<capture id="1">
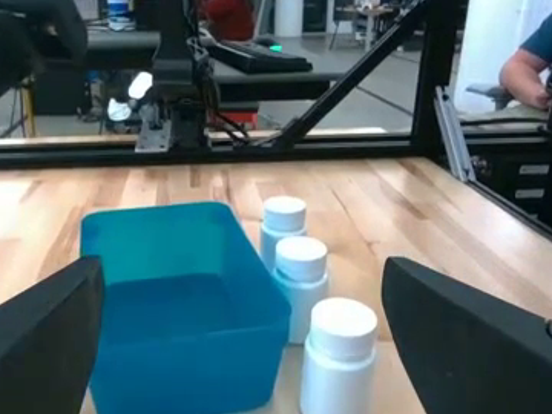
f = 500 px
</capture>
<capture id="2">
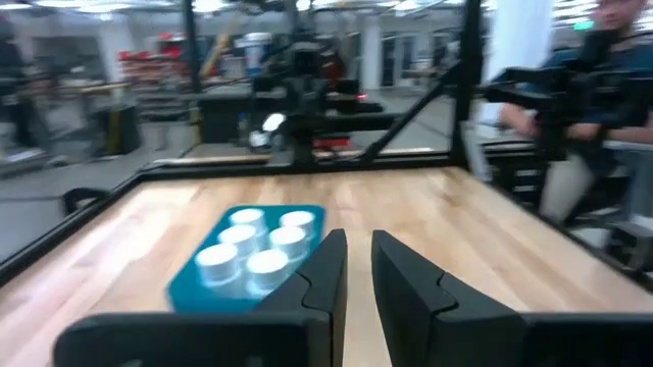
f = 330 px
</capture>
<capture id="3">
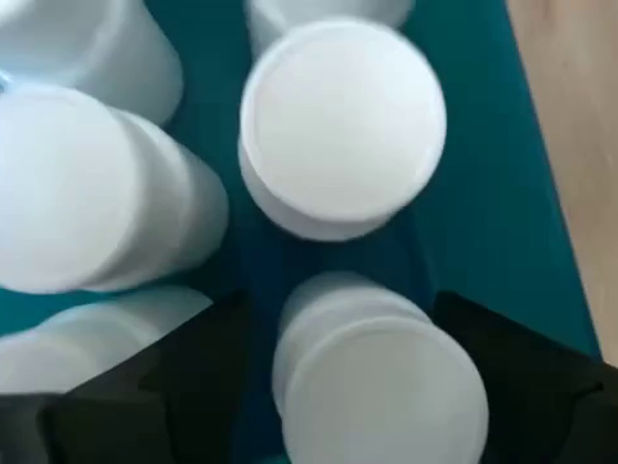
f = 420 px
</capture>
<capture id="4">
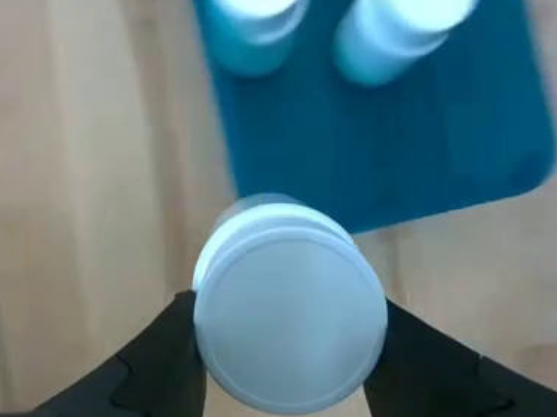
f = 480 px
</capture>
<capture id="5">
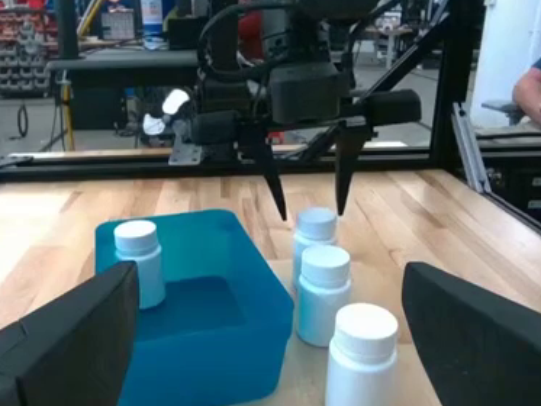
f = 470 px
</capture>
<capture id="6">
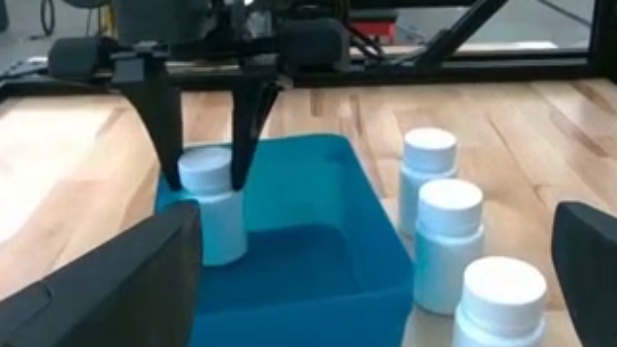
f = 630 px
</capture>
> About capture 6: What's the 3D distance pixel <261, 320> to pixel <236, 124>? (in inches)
5.8
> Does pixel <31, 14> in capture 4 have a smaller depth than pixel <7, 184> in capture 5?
yes
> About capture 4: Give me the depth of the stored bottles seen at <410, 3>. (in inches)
7.2
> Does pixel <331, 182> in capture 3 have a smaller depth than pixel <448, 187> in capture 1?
yes
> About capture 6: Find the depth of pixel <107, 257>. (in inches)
3.3
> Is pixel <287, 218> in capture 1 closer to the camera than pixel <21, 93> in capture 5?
yes
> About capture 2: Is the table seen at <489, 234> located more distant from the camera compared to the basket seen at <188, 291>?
yes
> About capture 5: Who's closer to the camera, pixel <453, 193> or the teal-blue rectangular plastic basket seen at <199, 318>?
teal-blue rectangular plastic basket seen at <199, 318>
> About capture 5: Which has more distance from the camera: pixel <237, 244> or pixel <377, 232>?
pixel <377, 232>
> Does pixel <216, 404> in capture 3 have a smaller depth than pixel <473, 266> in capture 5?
yes
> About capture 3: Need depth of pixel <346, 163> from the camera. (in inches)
2.8
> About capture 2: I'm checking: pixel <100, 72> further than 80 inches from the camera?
yes
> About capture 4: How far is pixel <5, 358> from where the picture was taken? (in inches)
9.2
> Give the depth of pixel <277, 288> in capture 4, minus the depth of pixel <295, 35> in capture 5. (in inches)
-10.5
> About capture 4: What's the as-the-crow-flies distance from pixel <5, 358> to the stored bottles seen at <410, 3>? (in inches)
9.8
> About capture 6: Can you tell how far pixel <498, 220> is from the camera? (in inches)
19.0
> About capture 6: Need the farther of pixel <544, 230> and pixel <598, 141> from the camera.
pixel <598, 141>
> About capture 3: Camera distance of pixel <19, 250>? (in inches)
2.7
